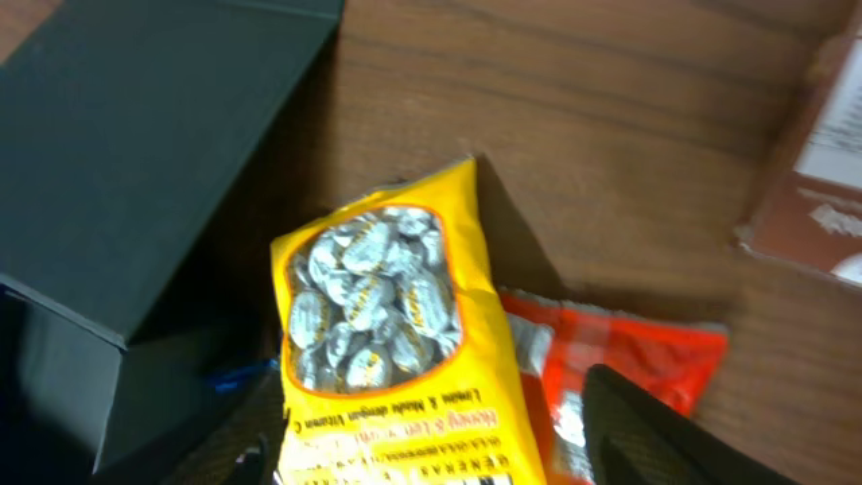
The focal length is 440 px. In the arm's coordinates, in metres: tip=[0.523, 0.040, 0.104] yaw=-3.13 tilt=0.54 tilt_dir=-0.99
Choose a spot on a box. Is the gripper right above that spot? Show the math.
Box: pixel (800, 229)
Where the gripper would land: (491, 334)
Offset right in the picture: about 0.102 m
Offset up in the picture: about 0.040 m
Picture right, in the arm's axes = (cos(yaw), sin(yaw)) = (cos(-3.13), sin(-3.13)) = (-1.000, -0.012)
Picture up, in the arm's axes = (-sin(yaw), cos(yaw)) = (0.012, -1.000)
Move = offset right * picture right + offset up * picture up = 0.102 * (-1.000, -0.012) + 0.040 * (0.012, -1.000) = (-0.102, -0.041) m
New position = tip + move = (0.523, 0.040) + (-0.102, -0.041) = (0.421, -0.001) m
Length of the move = sqrt((-0.102)^2 + (-0.041)^2) = 0.110 m
Lined up (within 0.02 m)? 0.110 >= 0.02, so no
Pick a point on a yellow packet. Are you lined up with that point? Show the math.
Yellow packet: pixel (406, 410)
Where the gripper would land: (491, 334)
Offset right in the picture: about -0.034 m
Offset up in the picture: about -0.032 m
Picture right, in the arm's axes = (cos(yaw), sin(yaw)) = (cos(-3.13), sin(-3.13)) = (-1.000, -0.012)
Picture up, in the arm's axes = (-sin(yaw), cos(yaw)) = (0.012, -1.000)
Move = offset right * picture right + offset up * picture up = -0.034 * (-1.000, -0.012) + (-0.032) * (0.012, -1.000) = (0.034, 0.032) m
New position = tip + move = (0.523, 0.040) + (0.034, 0.032) = (0.557, 0.072) m
Length of the move = sqrt(0.034^2 + 0.032^2) = 0.047 m
Lined up (within 0.02 m)? 0.047 >= 0.02, so no
